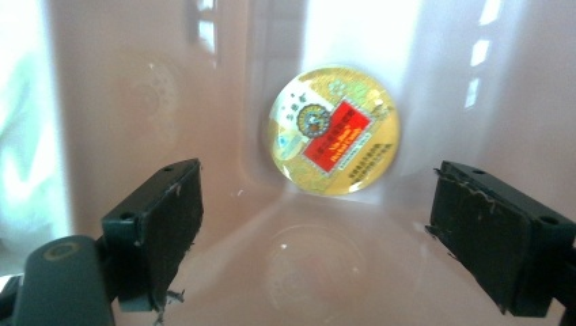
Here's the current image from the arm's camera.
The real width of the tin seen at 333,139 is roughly 67 mm.
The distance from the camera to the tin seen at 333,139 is 158 mm.
